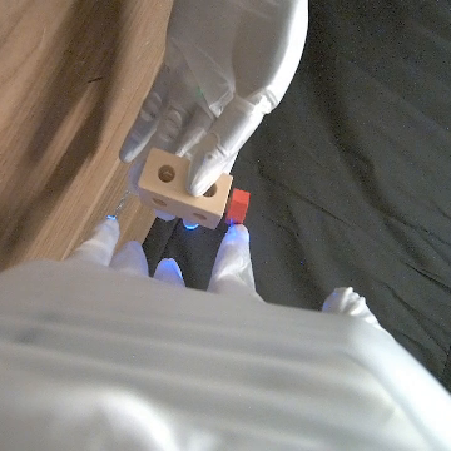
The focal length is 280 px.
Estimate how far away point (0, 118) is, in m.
0.17
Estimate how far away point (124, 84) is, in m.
0.29
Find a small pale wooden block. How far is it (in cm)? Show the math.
Pixel: (176, 184)
Opposite edges: (142, 174), (226, 205)
Apparent span = sqrt((226 - 142)**2 + (205 - 174)**2) = 90 px
Real span ~ 6.1 cm
Depth = focal length * real span / apparent span = 280 * 6.1 / 90 = 19.0 cm
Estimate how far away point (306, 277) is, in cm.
70.2
